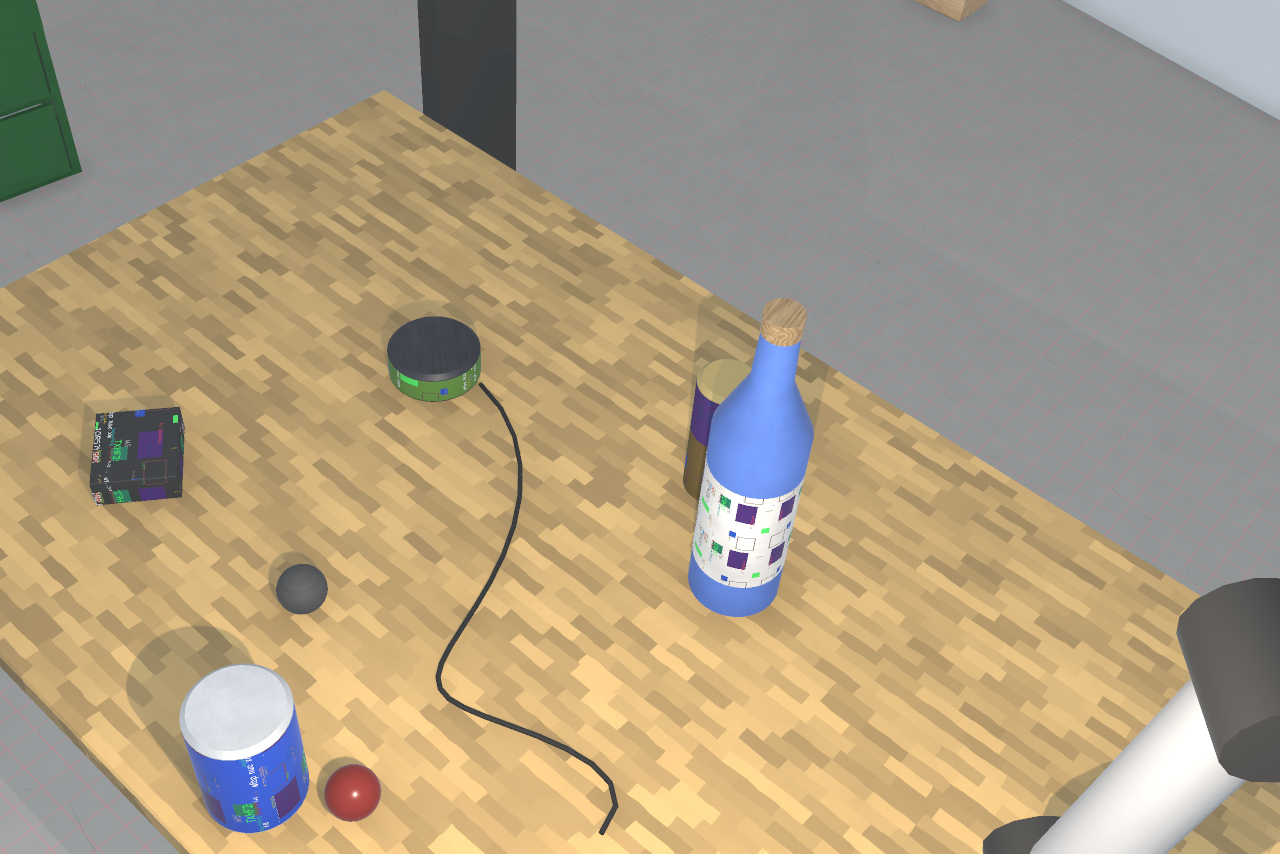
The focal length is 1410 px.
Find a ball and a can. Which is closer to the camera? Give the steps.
Ball: pixel (301, 589), depth ≈ 109.5 cm
Can: pixel (245, 747), depth ≈ 91.8 cm
Comparison: 91.8 < 109.5
Closer: can
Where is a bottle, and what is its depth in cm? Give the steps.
Position in the image: (753, 474)
Endpoints: (708, 446), (805, 468)
Size in the image = √((805 - 708)² + (468 - 446)²) = 99 px
Real size ≈ 7.2 cm
Distance = focal length · real size / size in the image = 1410 · 7.2 / 99 = 102.5 cm
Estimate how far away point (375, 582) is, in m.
1.148
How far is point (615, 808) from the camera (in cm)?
102.2
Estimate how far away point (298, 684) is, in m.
1.079
